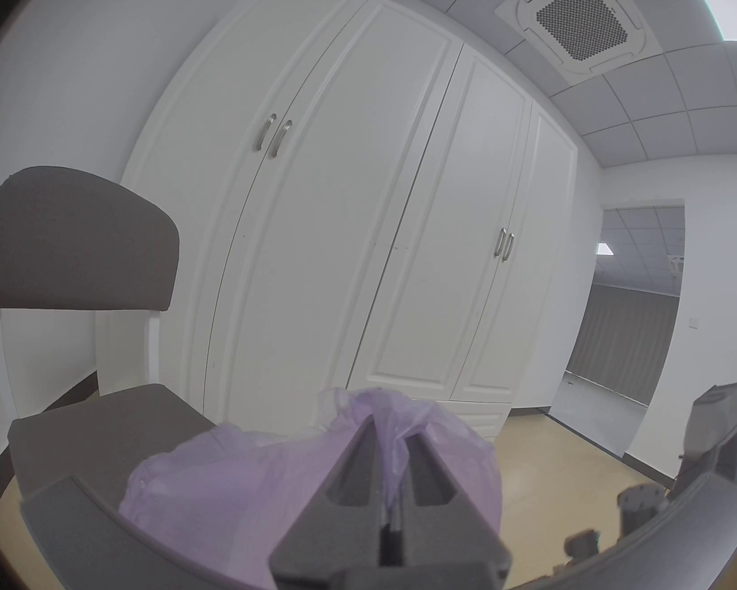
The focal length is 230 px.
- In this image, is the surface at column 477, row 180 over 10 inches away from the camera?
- Yes.
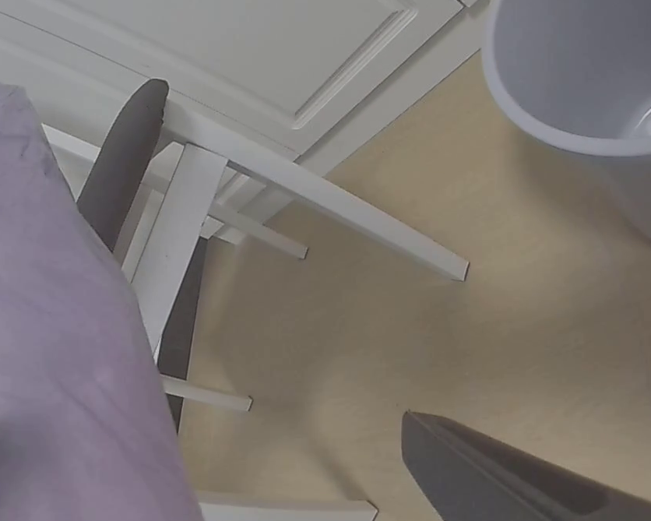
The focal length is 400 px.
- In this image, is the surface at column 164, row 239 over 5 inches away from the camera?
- Yes.
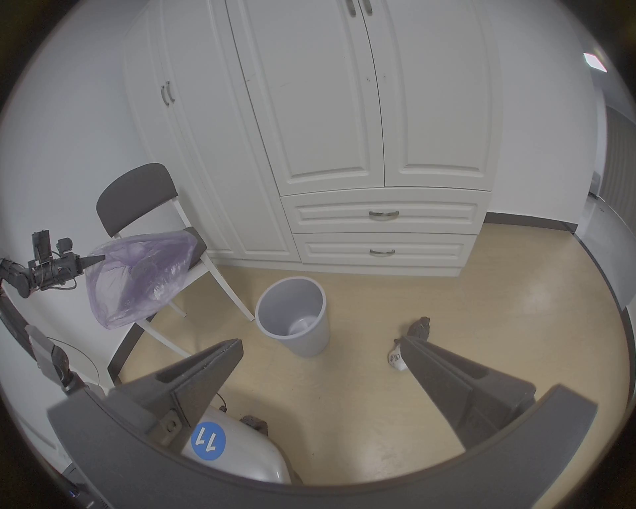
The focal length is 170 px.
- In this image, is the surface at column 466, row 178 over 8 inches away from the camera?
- Yes.
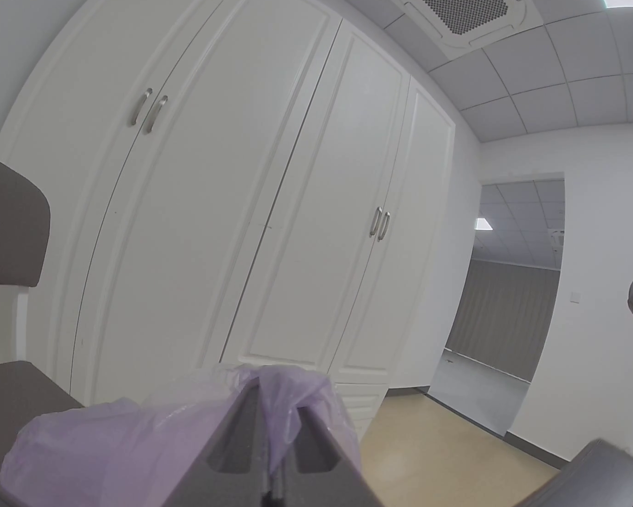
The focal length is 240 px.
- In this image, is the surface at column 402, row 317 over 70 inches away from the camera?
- No.
